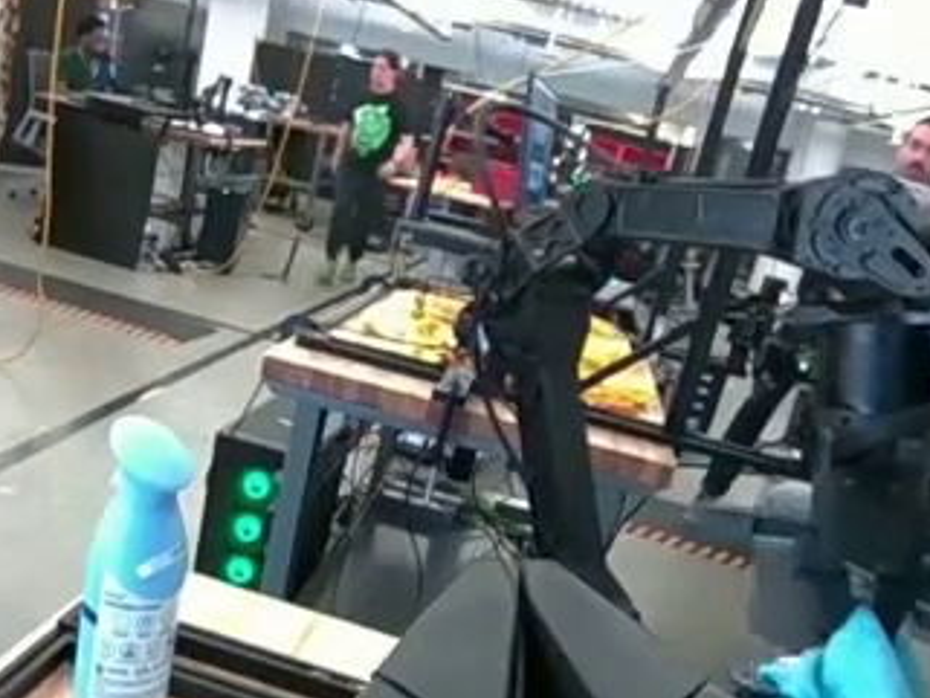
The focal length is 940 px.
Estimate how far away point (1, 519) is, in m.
2.696
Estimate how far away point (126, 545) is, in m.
0.561
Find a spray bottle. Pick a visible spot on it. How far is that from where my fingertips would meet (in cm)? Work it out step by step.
Where the fingertips would meet: at (521, 609), depth ≈ 11.0 cm
Spray bottle: at (128, 586), depth ≈ 56.5 cm
Forward = object depth - fingertip depth = 56.5 - 11.0 = 45.5 cm
Right of the fingertips ≈ -19.4 cm
Down from the fingertips ≈ 6.6 cm
Straight-line distance = sqrt(forward^2 + right^2 + down^2) = sqrt(45.5^2 + (-19.4)^2 + 6.6^2) = 49.9 cm
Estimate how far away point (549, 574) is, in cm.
9.9
